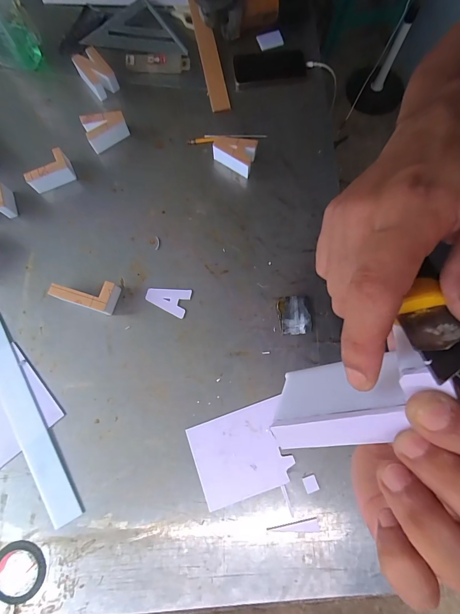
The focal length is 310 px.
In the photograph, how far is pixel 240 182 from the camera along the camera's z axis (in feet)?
2.17

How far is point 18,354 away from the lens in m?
0.59

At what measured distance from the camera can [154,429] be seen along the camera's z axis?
563 mm

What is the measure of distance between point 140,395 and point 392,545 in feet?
1.66

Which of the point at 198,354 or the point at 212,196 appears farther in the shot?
the point at 212,196

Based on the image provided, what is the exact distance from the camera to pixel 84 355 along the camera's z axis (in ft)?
1.95

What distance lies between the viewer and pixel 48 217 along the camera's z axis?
0.66 metres

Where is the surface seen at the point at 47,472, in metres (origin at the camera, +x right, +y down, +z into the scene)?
(-0.321, 0.291, 0.550)

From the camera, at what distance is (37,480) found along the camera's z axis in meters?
0.55

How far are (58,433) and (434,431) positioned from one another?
619 mm

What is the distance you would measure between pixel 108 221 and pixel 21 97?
1.534ft

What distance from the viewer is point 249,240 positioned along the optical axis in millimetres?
630

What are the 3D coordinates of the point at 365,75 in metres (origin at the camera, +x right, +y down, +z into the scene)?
(0.694, -1.187, 1.603)

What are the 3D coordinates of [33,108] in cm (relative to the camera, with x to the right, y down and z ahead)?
(-50.2, -50.7, 79.6)

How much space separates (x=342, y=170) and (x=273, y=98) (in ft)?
2.99

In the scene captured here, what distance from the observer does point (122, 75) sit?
0.71 metres

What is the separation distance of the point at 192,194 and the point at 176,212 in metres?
0.05

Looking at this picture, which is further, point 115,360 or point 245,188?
point 245,188

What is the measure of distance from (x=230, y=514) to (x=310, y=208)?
0.60 m

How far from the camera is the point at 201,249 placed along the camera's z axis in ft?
2.07

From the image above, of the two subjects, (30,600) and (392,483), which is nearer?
(392,483)
